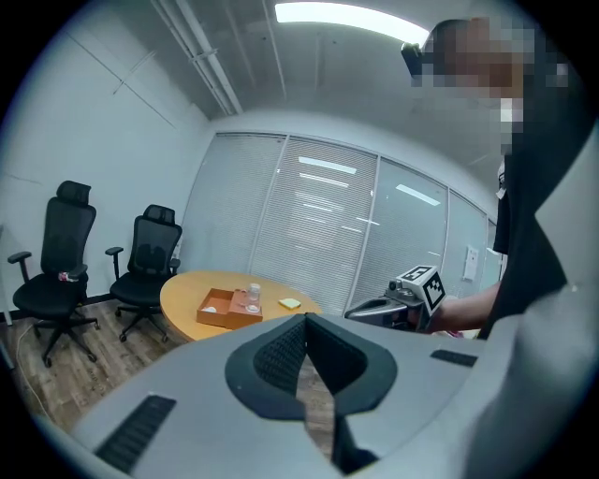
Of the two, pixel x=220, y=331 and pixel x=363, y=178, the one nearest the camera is pixel x=220, y=331.
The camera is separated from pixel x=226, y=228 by 4.9 feet.
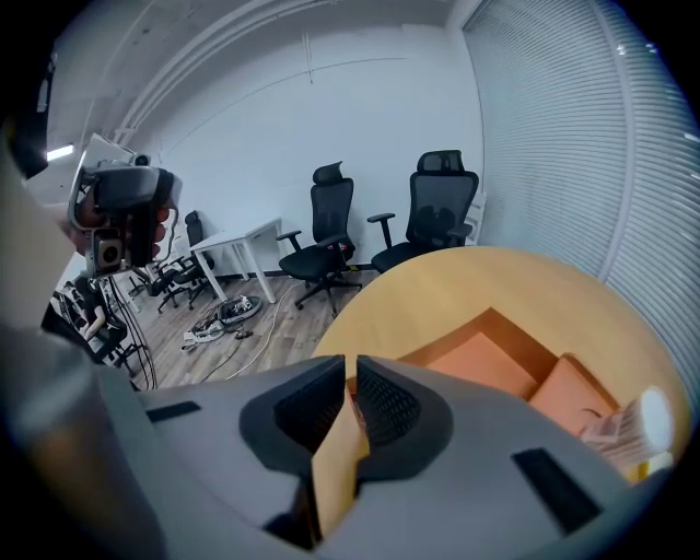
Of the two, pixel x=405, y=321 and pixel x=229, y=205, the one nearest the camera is pixel x=405, y=321.
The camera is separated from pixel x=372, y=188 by 4.7 feet.
